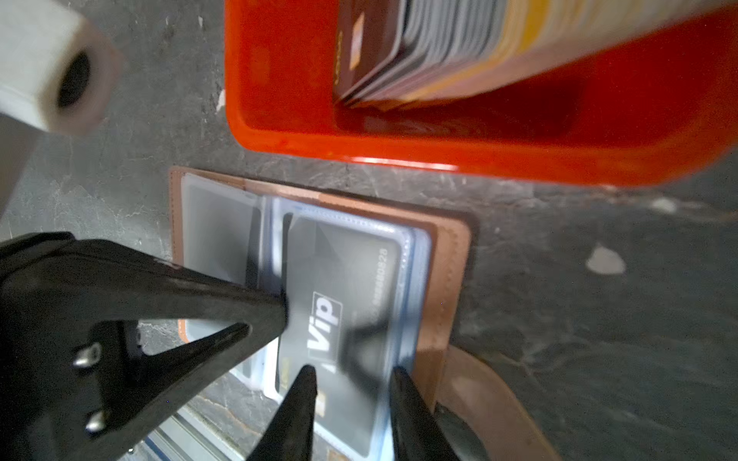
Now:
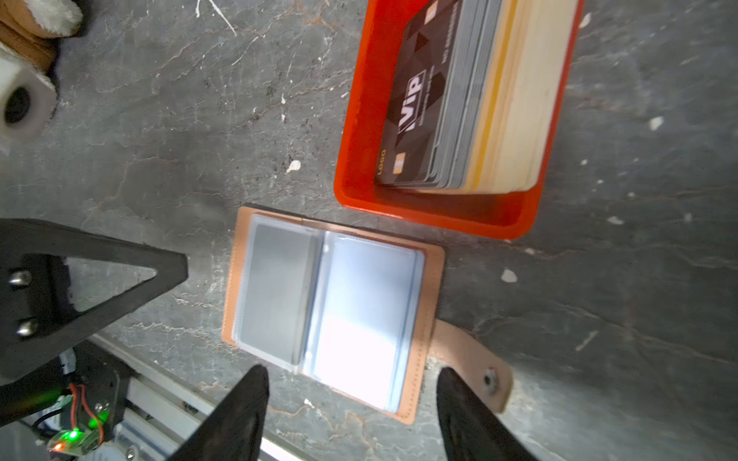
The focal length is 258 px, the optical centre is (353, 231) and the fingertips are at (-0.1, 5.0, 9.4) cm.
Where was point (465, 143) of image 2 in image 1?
out of view
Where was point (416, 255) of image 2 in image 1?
[417, 236]
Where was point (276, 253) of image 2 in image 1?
[214, 234]
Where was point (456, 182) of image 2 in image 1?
[475, 36]
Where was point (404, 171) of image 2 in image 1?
[363, 56]
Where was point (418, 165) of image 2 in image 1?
[382, 25]
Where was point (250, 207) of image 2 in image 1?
[182, 167]
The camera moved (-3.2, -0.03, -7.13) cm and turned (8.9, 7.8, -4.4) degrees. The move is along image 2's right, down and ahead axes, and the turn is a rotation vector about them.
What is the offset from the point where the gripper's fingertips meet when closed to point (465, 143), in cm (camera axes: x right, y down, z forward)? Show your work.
Match in image 1: out of view, so can't triangulate
Estimated depth: about 12.0 cm
Right of the camera: about 5.2 cm
Down from the camera: about -3.9 cm
From the fingertips = (right, down, depth) - fingertips = (5.2, -3.9, 12.0) - (-0.1, 5.0, 9.4) = (5.3, -8.9, 2.6) cm
Between the fingers? no
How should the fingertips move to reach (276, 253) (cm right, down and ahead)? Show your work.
Match in image 1: (214, 234)
Lens distortion: small
Without the rotation = (214, 234) rotated by (-8.9, -7.8, 4.4) degrees = (161, 263)
Parallax in x = 161 - 276 = -115 px
Pixels from centre = 161 - 353 = -192 px
Depth = (focal length * move right - pixels from centre * move ahead) / parallax = (258 * (-3.2) - (-192) * (-7.13)) / (-115) = (-825.6 - 1368.96) / (-115) = -2194.56 / (-115) = 19.1 cm
Right of the camera = (x - centre x) * depth / focal length = (276 - 353) * 19.1 / 258 = -5.7 cm
Down from the camera = (y - centre y) * depth / focal length = (253 - 231) * 19.1 / 258 = 1.6 cm
From the fingertips = (right, down, depth) - fingertips = (-5.7, 1.6, 19.1) - (-0.1, 5.0, 9.4) = (-5.6, -3.4, 9.7) cm
Between the fingers? no
